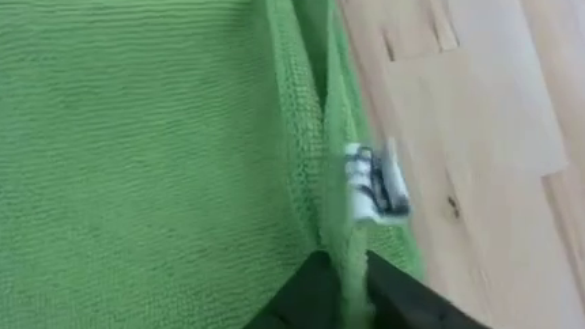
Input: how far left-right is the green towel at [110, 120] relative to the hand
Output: left by 0.074 meters
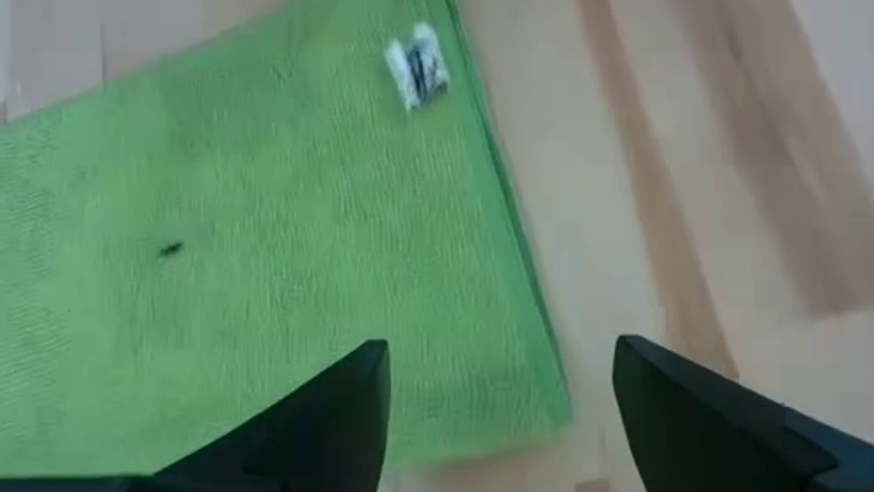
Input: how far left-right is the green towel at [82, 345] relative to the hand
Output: left by 0.127 meters
